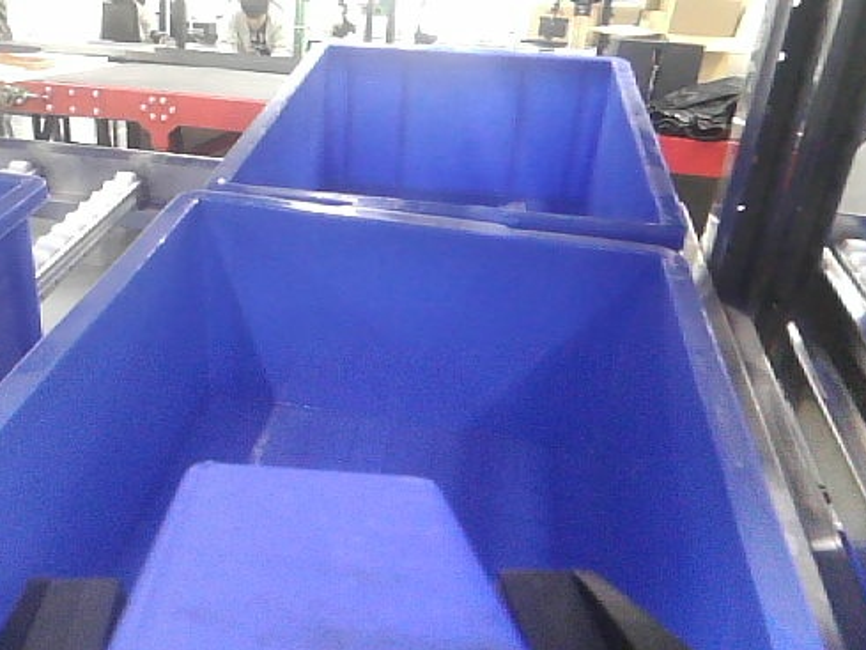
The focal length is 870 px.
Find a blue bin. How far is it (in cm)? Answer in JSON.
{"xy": [519, 140], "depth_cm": 102.8}
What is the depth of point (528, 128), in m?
1.020
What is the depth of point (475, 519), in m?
0.600
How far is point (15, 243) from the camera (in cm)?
64.5
